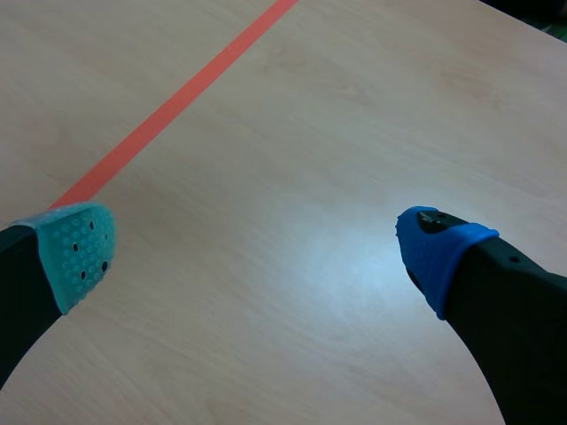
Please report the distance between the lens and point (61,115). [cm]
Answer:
Maybe 32.6 centimeters.
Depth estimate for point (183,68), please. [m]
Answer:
Roughly 0.372 meters from the viewpoint.
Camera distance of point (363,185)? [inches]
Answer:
Roughly 13.5 inches from the viewpoint.
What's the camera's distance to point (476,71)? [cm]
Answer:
44.3 centimeters, roughly.
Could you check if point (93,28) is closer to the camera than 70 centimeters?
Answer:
Yes
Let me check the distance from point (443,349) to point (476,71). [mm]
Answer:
I'd say 354 millimeters.
